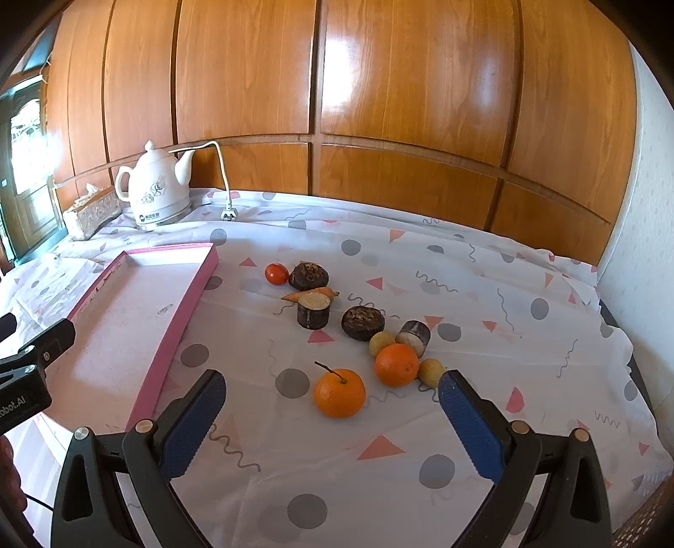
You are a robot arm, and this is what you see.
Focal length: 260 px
Q1. What's the difference between how far the spot at (229, 170) is and how far the spot at (468, 484) is from the camera?
A1. roughly 0.384m

Q2. Please identify which of the spot at (443, 475) and the spot at (304, 292) is nearest the camera.
A2. the spot at (443, 475)

Q3. Give me the range from the camera to the spot at (418, 347).
A3. roughly 0.242m

Q4. Quick check: how far is the spot at (447, 350) from the spot at (468, 484)?
A4. roughly 0.151m

Q5. What's the 3D distance the spot at (418, 347) to the spot at (229, 170)?
A5. roughly 0.553m

